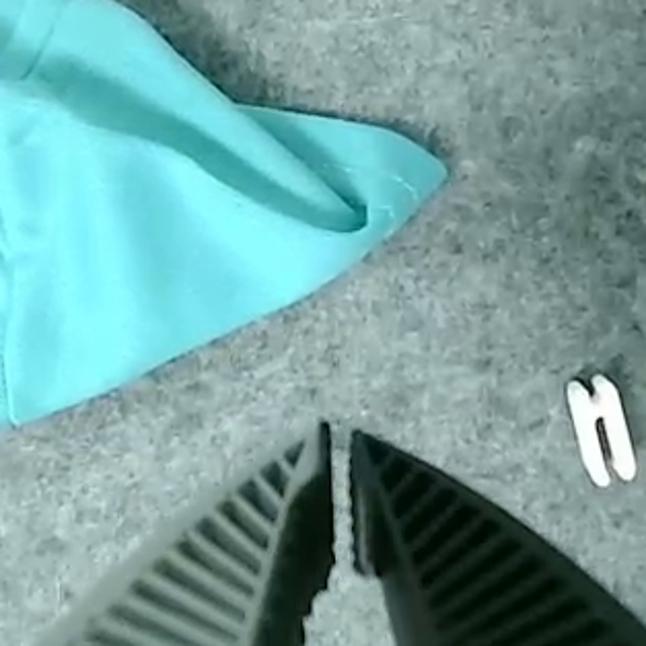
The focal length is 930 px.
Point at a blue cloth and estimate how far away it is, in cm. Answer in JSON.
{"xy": [13, 206], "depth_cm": 17.6}
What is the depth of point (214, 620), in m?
0.09
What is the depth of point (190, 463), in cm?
19.5
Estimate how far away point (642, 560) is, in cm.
18.8
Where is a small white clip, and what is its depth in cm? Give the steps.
Position in the image: (595, 408)
Edge pixels: (590, 383), (612, 473)
Apparent span = √((612 − 590)² + (473 − 383)²) = 93 px
Actual span ≈ 1.9 cm
Depth = focal length × actual span ÷ apparent span = 930 × 1.9 ÷ 93 = 19.0 cm
